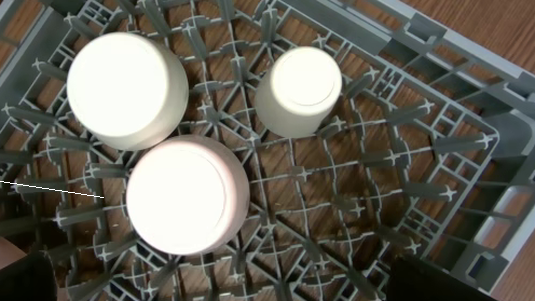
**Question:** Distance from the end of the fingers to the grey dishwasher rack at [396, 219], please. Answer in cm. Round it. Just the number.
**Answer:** 33

